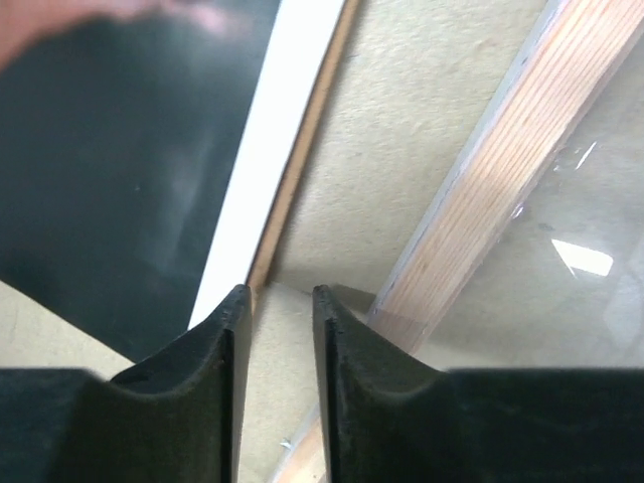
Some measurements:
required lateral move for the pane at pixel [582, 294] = Right
